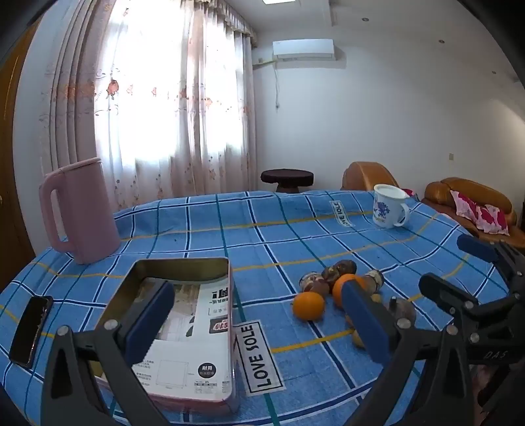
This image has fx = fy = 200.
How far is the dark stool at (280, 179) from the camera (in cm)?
221.5
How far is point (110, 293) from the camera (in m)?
0.244
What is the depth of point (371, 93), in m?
1.818
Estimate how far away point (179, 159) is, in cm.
134.9
